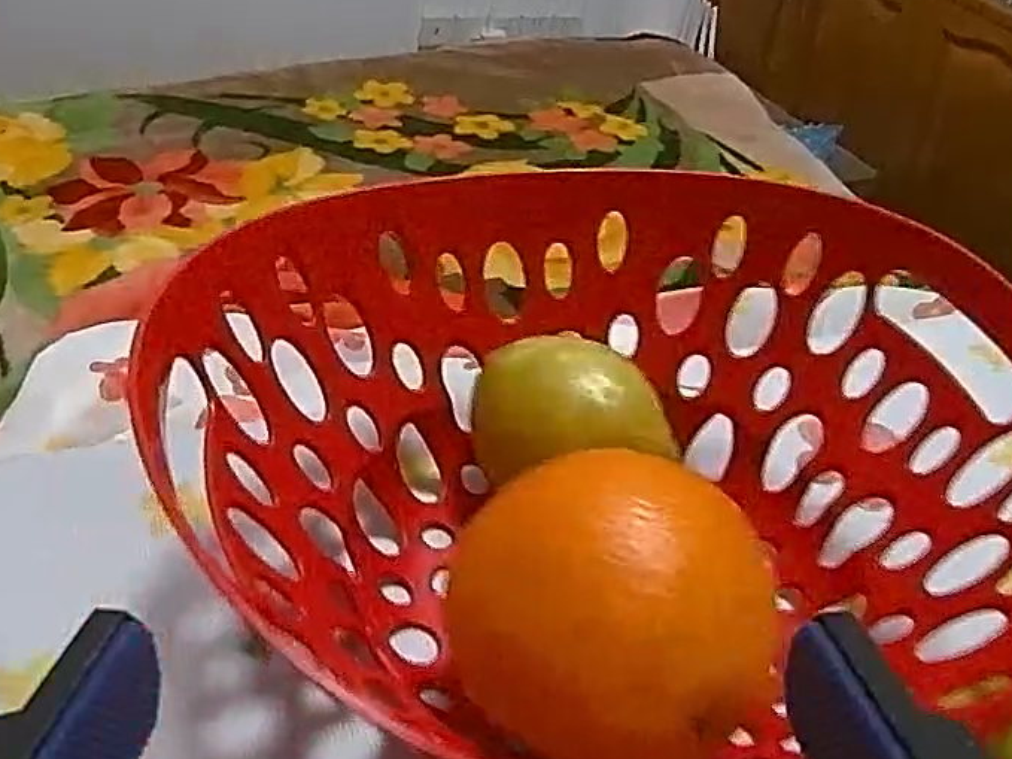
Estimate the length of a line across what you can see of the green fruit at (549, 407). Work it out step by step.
Physical span ~ 5.6 cm
Edge pixels: (471, 420), (655, 391)
Apparent span = sqrt((655 - 471)**2 + (420 - 391)**2) = 186 px
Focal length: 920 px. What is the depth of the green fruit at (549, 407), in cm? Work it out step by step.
Distance = focal length * physical span / apparent span = 920 * 5.6 / 186 = 27.7 cm
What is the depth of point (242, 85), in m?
1.265
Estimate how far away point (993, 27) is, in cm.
137.9
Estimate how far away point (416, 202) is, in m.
0.294
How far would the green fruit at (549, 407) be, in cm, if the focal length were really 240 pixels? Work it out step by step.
Distance = focal length * physical span / apparent span = 240 * 5.6 / 186 = 7.2 cm
